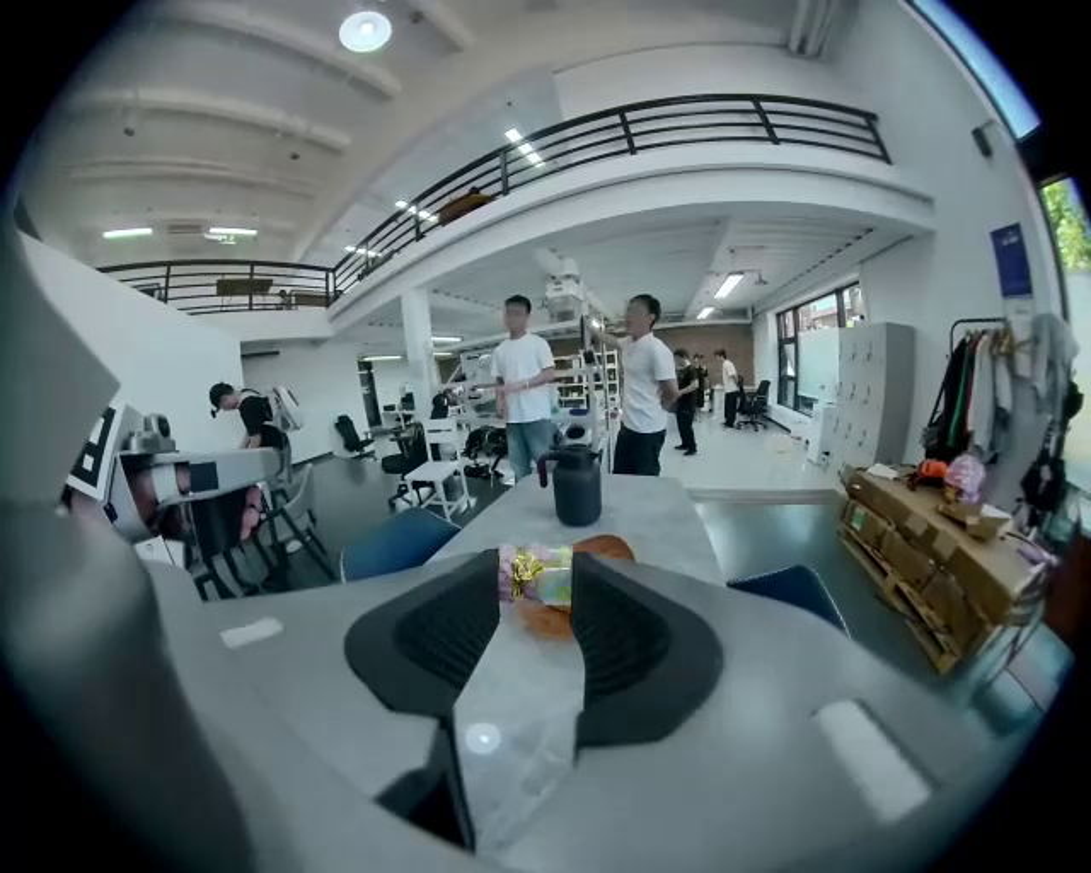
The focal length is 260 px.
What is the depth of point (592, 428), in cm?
224.0
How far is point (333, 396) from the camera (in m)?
4.90
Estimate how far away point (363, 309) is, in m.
3.19
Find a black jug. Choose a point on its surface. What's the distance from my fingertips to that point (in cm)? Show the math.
Where the fingertips would meet: pixel (524, 550), depth: about 10.7 cm
Black jug: pixel (577, 483), depth: about 66.6 cm
Ahead = object depth - fingertip depth = 66.6 - 10.7 = 55.9 cm
Right of the fingertips: about 10.4 cm
Down from the fingertips: about 9.1 cm
Distance = sqrt(ahead^2 + right^2 + down^2) = sqrt(55.9^2 + 10.4^2 + 9.1^2) = 57.6 cm
